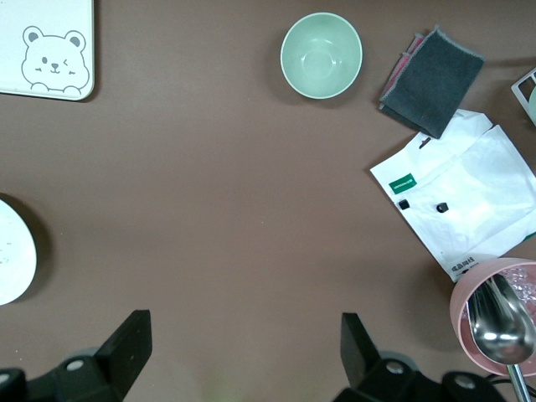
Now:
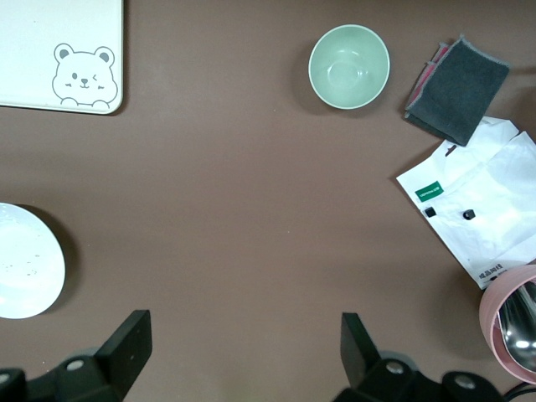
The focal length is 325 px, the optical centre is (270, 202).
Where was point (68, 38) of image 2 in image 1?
[37, 20]
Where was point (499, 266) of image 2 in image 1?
[471, 259]
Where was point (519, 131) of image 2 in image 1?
[493, 124]
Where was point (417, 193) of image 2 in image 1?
[391, 185]
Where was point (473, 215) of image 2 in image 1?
[446, 208]
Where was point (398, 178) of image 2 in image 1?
[372, 170]
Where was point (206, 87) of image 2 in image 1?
[179, 74]
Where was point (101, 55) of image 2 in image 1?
[72, 39]
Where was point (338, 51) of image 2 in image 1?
[312, 40]
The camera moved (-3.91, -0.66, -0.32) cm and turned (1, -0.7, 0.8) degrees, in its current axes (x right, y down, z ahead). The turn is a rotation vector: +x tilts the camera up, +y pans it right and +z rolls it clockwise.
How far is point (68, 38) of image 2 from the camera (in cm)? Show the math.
Match in image 1: (37, 20)
Lens distortion: small
Without the rotation = (37, 20) rotated by (-1, 0.7, -0.8) degrees = (43, 32)
Parallax in x = 43 − 68 = -25 px
Pixels from centre = 43 − 270 = -227 px
Depth = (focal length × move right − pixels from centre × move ahead) / parallax = (325 × (-3.91) − (-227) × (-0.32)) / (-25) = (-1270.75 − 72.64) / (-25) = -1343.39 / (-25) = 53.7 cm
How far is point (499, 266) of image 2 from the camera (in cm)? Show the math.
Match in image 1: (471, 259)
Lens distortion: small
Without the rotation = (471, 259) rotated by (-1, 0.7, -0.8) degrees = (478, 262)
Parallax in x = 478 − 499 = -21 px
Pixels from centre = 478 − 270 = 208 px
Depth = (focal length × move right − pixels from centre × move ahead) / parallax = (325 × (-3.91) − 208 × (-0.32)) / (-21) = (-1270.75 − (-66.56)) / (-21) = -1204.19 / (-21) = 57.3 cm
